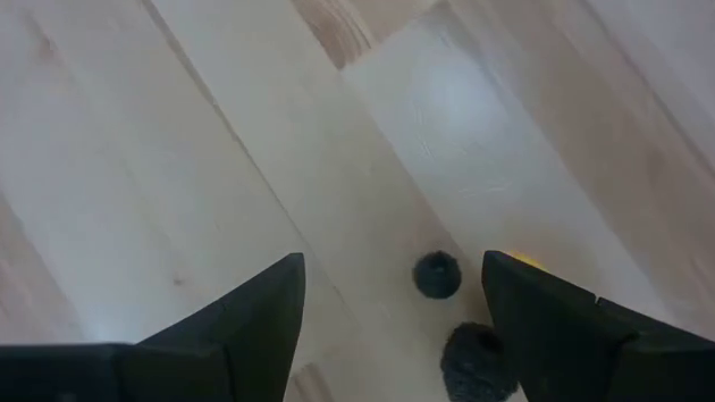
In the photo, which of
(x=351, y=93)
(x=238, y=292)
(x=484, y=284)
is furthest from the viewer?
(x=351, y=93)

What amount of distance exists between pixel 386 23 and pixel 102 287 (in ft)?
0.479

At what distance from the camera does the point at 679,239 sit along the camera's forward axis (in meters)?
0.115

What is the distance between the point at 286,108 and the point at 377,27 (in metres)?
0.043

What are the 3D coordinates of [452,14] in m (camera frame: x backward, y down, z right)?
(-0.126, -0.064, 0.033)

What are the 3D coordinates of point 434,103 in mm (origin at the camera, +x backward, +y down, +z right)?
(-127, -33, 26)

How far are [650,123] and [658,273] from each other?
0.158 feet

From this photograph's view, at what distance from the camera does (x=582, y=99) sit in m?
0.120

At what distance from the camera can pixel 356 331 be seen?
0.129 meters

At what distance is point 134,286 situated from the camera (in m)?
0.141

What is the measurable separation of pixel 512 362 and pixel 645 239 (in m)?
0.066

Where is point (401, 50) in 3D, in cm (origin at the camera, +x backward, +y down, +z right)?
(-12.8, -5.2, 1.5)

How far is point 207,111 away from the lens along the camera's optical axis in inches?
5.43

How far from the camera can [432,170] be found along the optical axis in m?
0.126

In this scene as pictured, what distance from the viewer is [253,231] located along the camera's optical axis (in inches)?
5.30

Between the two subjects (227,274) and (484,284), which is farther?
(227,274)

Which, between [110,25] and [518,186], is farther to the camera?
[110,25]

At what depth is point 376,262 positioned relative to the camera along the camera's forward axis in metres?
0.128

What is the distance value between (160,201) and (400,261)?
9.3 centimetres

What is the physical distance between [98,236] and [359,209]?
103 mm

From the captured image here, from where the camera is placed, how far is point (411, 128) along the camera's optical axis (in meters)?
0.128

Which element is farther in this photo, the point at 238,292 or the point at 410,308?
the point at 410,308

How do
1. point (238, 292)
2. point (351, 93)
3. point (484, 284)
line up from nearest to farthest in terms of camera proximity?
point (238, 292)
point (484, 284)
point (351, 93)
